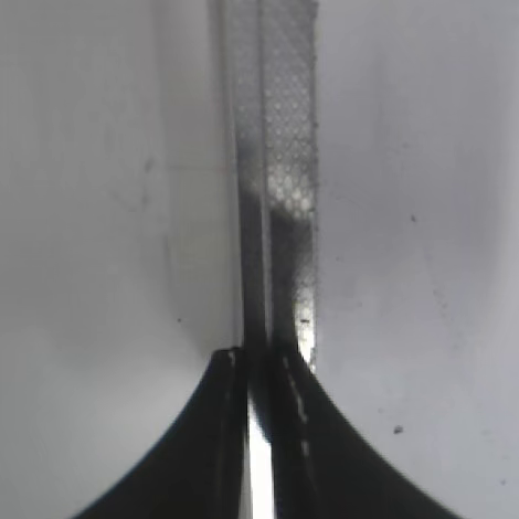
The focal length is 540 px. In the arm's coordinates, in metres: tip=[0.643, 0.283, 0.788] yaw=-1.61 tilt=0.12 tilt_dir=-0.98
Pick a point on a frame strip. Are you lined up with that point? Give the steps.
Frame strip: at (283, 166)
Where the gripper would land: (247, 384)
Offset right in the picture: about 0.006 m
Offset up in the picture: about 0.049 m
Picture right, in the arm's axes = (cos(yaw), sin(yaw)) = (cos(-1.61), sin(-1.61)) = (-0.039, -0.999)
Picture up, in the arm's axes = (-sin(yaw), cos(yaw)) = (0.999, -0.039)
Move = offset right * picture right + offset up * picture up = 0.006 * (-0.039, -0.999) + 0.049 * (0.999, -0.039) = (0.049, -0.008) m
Goal = tip + move = (0.643, 0.283) + (0.049, -0.008) = (0.692, 0.275) m
Length of the move = sqrt(0.049^2 + (-0.008)^2) = 0.050 m
Lined up (within 0.02 m)? 0.050 >= 0.02, so no
